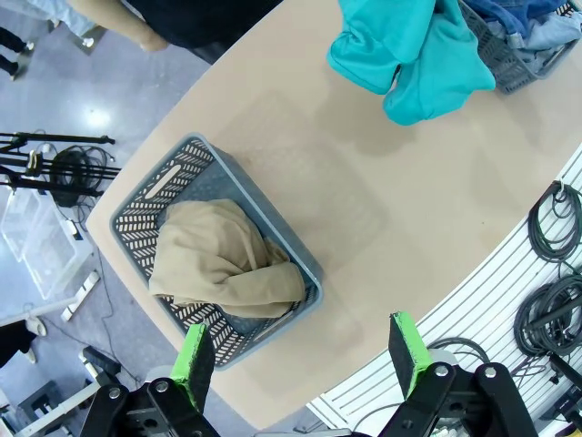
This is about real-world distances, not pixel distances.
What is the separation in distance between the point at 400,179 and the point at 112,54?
190.0 centimetres

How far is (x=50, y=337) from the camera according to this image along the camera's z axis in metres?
1.847

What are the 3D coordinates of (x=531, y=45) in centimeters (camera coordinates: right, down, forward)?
(38.4, -27.5, 36.6)

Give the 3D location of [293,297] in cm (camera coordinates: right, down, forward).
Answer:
(0.5, 11.1, 45.7)

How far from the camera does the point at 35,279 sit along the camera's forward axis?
161.9 cm

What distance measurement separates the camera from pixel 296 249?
45.6 cm

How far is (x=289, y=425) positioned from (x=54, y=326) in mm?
1741

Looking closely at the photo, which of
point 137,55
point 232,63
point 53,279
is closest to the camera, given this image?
point 232,63

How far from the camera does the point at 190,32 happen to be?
63.4 cm

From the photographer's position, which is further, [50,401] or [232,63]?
[50,401]

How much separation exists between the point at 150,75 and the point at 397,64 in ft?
5.570

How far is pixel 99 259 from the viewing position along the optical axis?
167.8cm

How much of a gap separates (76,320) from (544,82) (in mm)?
2463

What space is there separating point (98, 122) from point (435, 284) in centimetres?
188.7

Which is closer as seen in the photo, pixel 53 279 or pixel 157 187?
pixel 157 187

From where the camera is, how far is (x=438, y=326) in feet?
2.140

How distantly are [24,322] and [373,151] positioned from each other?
8.987 ft

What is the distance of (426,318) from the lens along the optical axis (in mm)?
656

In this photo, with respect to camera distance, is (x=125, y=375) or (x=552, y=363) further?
(x=125, y=375)

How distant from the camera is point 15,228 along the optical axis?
1715 mm

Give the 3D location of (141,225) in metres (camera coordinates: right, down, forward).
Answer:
(-0.271, 0.012, 0.558)

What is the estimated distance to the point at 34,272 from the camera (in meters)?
1.631

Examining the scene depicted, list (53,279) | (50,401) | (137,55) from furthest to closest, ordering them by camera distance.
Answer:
(50,401)
(53,279)
(137,55)
